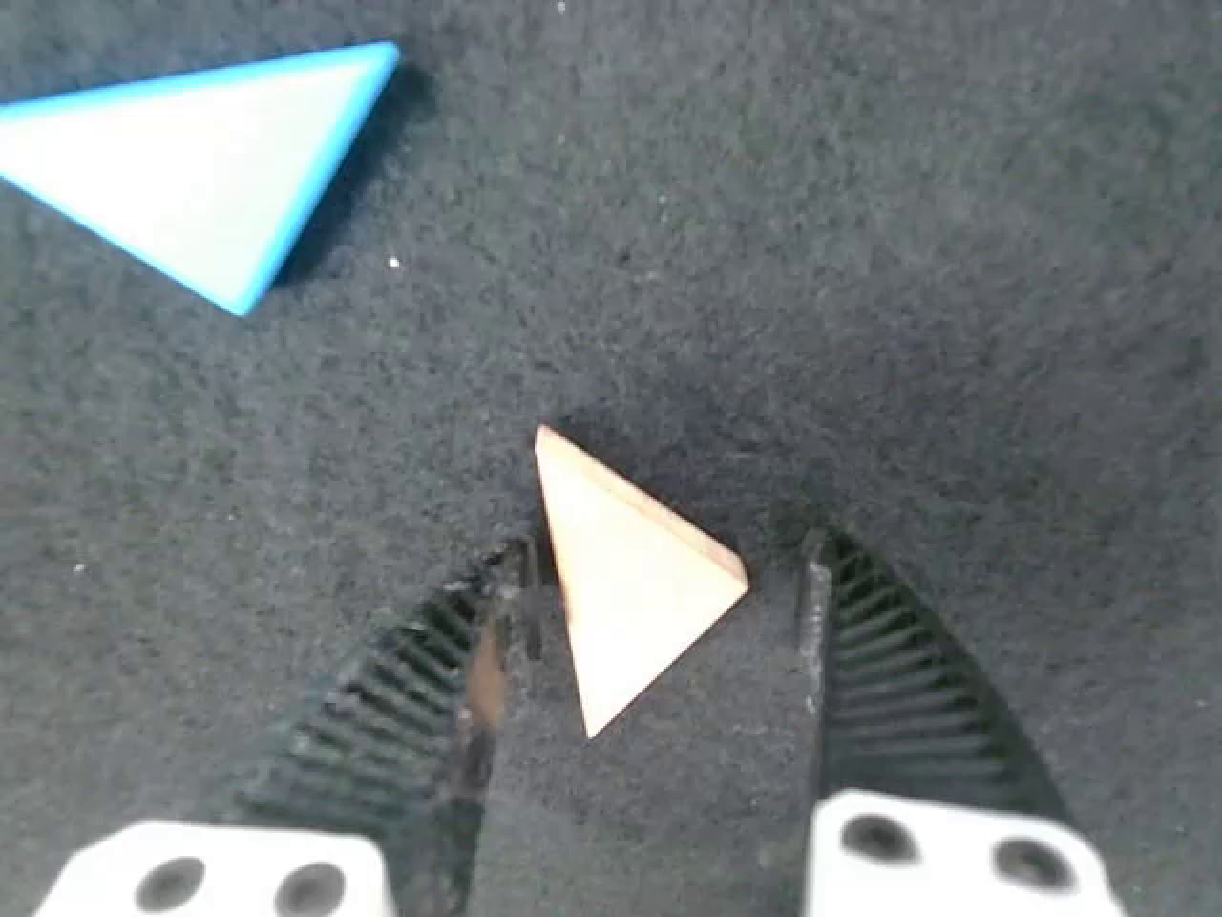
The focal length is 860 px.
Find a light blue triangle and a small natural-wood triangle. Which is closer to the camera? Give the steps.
Light blue triangle: at (199, 167), depth ~ 9.4 cm
Small natural-wood triangle: at (625, 575), depth ~ 12.1 cm
Comparison: 9.4 < 12.1
Answer: light blue triangle
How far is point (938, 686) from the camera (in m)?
0.093
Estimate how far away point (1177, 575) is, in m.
0.126
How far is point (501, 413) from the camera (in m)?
0.115
